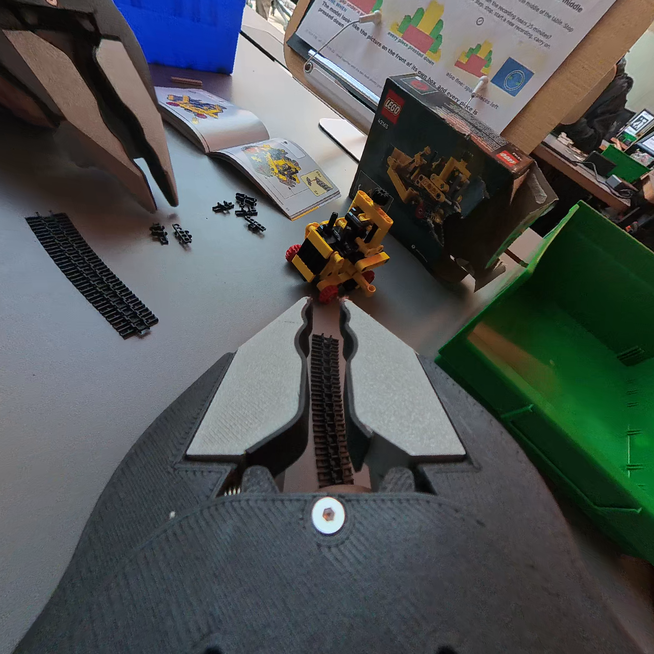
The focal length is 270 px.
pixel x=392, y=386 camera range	8.3 centimetres
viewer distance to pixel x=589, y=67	26.0 centimetres
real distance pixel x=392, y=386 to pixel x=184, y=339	14.2 centimetres
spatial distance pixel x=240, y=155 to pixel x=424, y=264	22.9 centimetres
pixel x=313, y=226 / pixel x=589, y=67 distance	31.4 centimetres
